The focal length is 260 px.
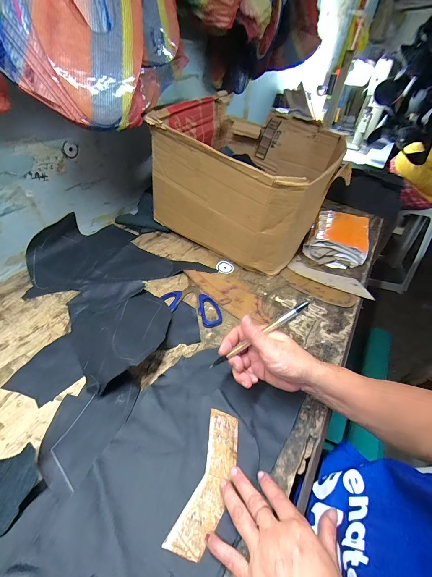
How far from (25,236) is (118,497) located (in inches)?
19.91

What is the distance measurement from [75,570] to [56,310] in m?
0.354

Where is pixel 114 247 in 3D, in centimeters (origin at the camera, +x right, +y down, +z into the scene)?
(-23.8, -9.5, 61.9)

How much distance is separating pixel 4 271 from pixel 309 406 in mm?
609

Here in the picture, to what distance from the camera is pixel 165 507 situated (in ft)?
0.912

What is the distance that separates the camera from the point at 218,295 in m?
0.525

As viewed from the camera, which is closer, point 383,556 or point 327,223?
point 383,556

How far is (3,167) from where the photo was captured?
0.463 metres

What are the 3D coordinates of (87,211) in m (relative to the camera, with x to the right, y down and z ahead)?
(-0.308, -0.185, 0.631)

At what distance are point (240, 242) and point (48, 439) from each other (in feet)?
1.423

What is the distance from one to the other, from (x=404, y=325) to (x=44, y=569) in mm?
1660

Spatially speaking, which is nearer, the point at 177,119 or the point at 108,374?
the point at 108,374

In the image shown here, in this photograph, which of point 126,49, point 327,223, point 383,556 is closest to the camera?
point 383,556

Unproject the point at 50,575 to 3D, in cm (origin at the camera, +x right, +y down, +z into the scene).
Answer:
(-14.8, 25.6, 23.6)

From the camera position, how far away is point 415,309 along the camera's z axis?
63.01 inches

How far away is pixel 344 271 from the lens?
625mm

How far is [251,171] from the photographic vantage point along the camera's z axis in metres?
0.434

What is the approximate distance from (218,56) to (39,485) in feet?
3.301

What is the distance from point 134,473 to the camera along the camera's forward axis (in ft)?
0.969

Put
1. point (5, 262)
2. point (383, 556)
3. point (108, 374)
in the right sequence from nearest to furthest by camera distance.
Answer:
point (383, 556) → point (108, 374) → point (5, 262)

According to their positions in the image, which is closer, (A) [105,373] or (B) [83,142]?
(A) [105,373]

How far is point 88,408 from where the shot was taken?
349 mm

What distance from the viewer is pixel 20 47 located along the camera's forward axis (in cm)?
31.7
